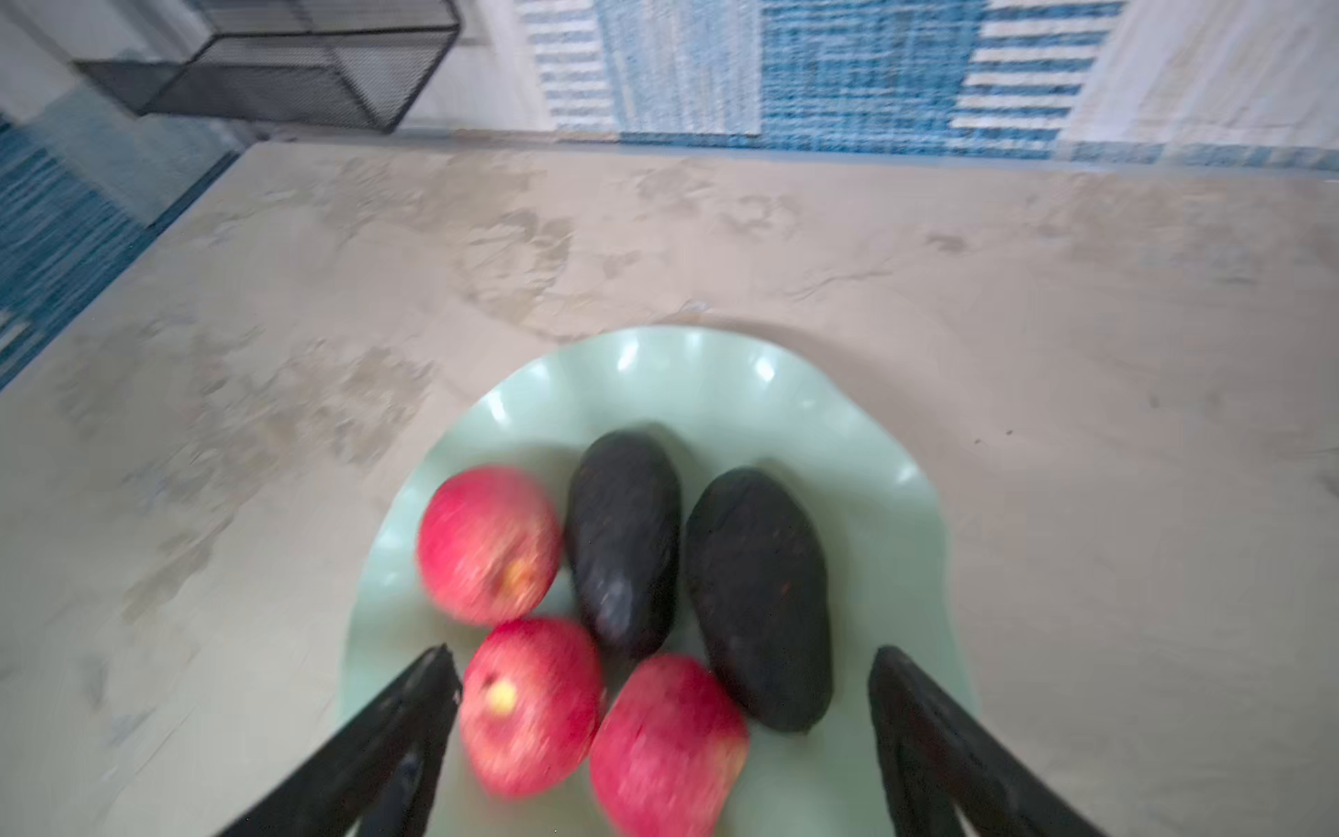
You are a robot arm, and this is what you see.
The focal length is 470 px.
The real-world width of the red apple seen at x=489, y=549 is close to 54 millimetres.
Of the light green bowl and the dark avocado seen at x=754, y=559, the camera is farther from the light green bowl.
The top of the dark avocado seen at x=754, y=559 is 53 millimetres above the work surface.
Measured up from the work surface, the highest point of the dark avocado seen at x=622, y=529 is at 53 millimetres.
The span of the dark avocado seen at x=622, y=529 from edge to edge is 48 millimetres.
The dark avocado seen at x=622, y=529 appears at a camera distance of 194 millimetres.
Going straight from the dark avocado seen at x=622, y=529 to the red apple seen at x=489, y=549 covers 51 millimetres.
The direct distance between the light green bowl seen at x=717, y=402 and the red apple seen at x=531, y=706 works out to 140 millimetres.
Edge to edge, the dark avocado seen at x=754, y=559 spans 49 millimetres.
